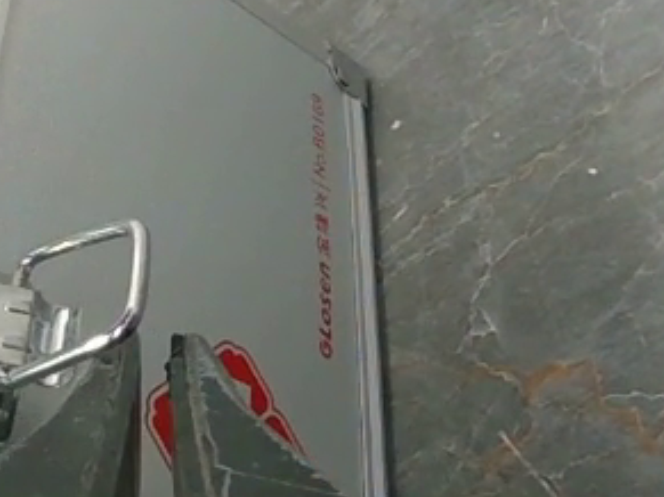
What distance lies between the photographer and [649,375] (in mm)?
188

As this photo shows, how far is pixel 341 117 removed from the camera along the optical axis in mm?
253

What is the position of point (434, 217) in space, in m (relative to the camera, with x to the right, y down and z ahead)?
(0.023, -0.007, 0.240)

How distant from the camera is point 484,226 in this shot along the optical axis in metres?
0.23

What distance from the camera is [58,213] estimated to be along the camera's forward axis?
17.0 centimetres

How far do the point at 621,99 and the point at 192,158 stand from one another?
0.295 feet

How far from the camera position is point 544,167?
223mm

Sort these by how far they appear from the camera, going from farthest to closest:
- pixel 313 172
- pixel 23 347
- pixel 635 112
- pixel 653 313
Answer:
pixel 313 172 > pixel 635 112 > pixel 653 313 > pixel 23 347

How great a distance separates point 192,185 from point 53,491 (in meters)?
0.12

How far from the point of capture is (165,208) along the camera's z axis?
0.19 meters

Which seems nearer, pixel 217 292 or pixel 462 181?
pixel 217 292

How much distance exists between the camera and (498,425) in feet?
0.67

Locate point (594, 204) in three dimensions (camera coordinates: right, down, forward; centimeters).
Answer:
(5.2, -0.9, 21.1)

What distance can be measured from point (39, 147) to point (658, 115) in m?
0.12

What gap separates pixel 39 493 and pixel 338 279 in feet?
0.48

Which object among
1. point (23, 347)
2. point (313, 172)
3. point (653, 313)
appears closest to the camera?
point (23, 347)

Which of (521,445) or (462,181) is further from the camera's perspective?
(462,181)

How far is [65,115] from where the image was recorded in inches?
7.04

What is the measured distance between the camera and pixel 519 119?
0.23 m

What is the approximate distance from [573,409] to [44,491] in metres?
0.13

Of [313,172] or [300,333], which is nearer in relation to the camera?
[300,333]

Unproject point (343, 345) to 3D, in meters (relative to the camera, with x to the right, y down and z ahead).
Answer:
(0.002, 0.021, 0.219)
